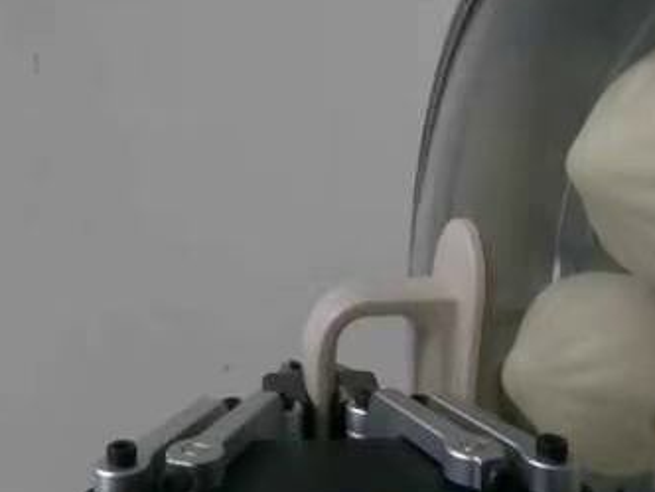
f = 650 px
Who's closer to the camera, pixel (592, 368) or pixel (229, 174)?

pixel (592, 368)

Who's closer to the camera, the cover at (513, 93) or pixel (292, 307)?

cover at (513, 93)

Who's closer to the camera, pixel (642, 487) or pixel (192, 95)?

pixel (642, 487)

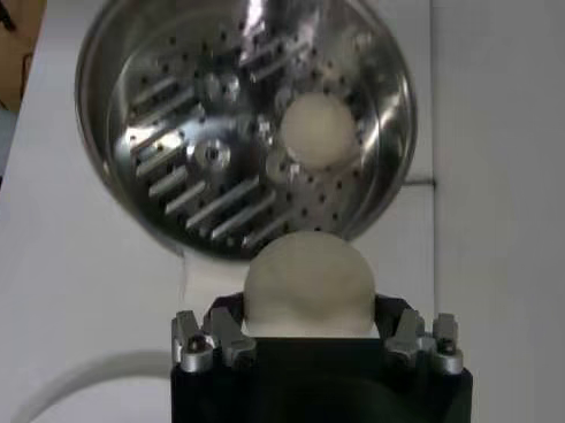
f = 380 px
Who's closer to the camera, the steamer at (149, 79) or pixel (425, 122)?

steamer at (149, 79)

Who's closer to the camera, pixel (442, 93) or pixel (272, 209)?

pixel (272, 209)

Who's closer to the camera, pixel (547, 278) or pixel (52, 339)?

pixel (547, 278)

